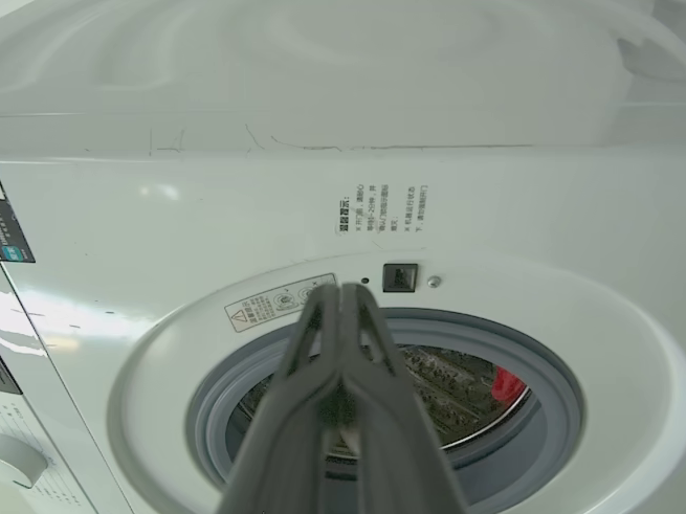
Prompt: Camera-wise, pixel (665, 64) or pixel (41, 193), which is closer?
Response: pixel (41, 193)

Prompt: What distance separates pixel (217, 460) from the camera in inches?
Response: 18.2

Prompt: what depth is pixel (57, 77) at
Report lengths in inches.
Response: 13.3

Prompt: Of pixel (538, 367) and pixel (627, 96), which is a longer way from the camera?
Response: pixel (538, 367)

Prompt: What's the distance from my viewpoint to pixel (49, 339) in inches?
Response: 13.5

